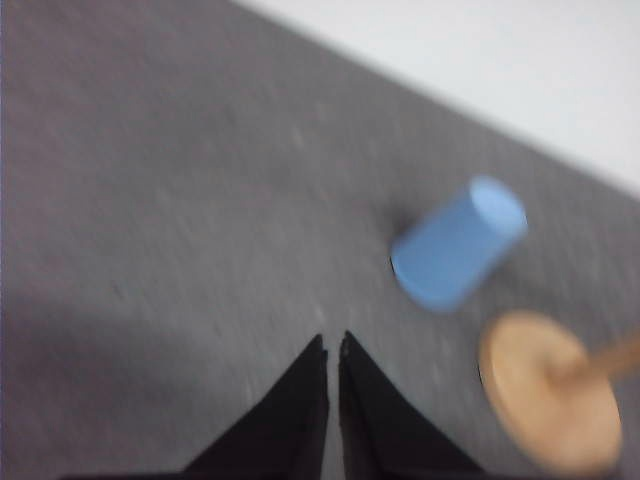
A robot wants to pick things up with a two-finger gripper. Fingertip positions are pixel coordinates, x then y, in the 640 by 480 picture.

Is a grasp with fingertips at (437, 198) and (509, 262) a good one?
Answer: Yes

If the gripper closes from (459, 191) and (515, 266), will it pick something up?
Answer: Yes

